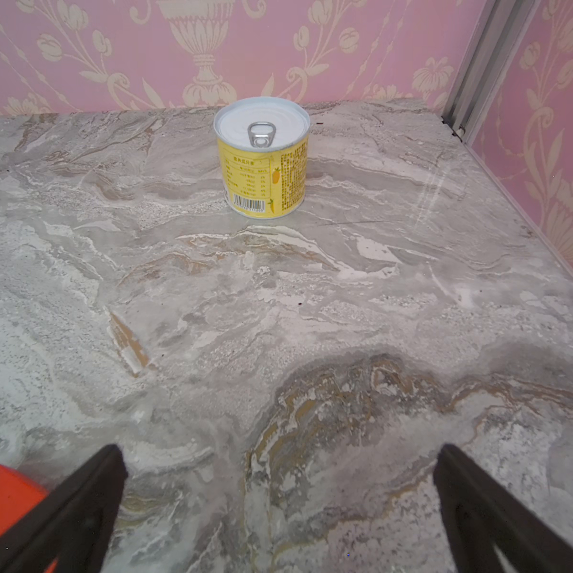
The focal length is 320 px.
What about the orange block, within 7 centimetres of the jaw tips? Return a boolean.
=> false
